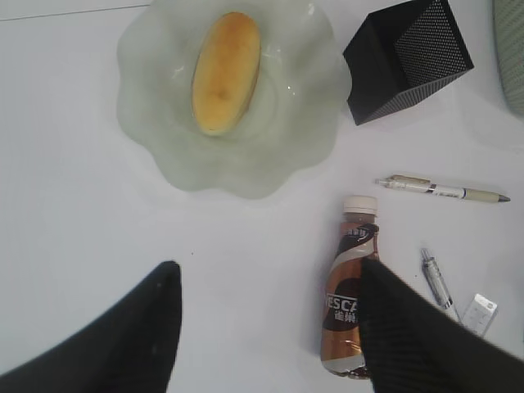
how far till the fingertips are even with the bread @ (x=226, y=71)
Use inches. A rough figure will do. About 11 inches
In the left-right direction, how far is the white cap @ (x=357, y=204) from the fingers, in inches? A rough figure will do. 3 inches to the right
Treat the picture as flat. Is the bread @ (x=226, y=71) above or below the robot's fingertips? Above
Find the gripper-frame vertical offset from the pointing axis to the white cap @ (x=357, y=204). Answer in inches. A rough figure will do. 3 inches down
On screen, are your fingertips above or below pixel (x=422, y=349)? Above
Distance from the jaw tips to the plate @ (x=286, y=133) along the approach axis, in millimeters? About 310 millimeters
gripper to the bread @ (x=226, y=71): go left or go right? Left
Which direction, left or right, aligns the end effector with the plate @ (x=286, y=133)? Right
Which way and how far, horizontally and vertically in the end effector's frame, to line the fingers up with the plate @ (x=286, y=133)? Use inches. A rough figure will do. 1 inch to the right and 1 inch down
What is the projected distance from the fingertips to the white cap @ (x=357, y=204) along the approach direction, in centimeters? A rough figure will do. About 25 centimeters
